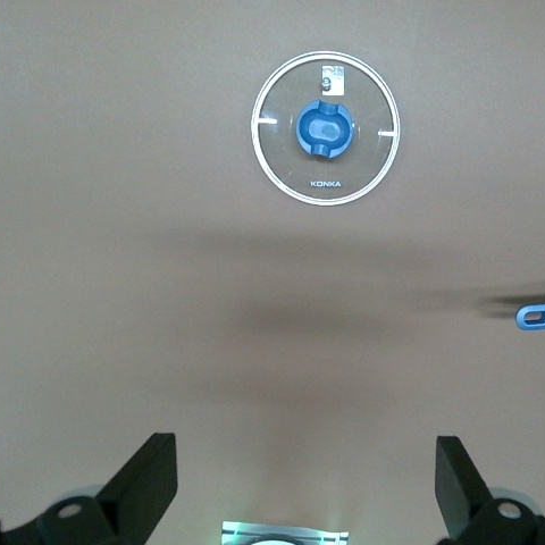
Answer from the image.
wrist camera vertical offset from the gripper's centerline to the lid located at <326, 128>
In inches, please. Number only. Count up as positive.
7.6
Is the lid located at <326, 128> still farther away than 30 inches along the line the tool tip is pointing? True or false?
false
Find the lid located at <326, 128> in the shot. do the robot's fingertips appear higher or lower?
lower
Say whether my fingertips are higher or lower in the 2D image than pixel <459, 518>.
higher
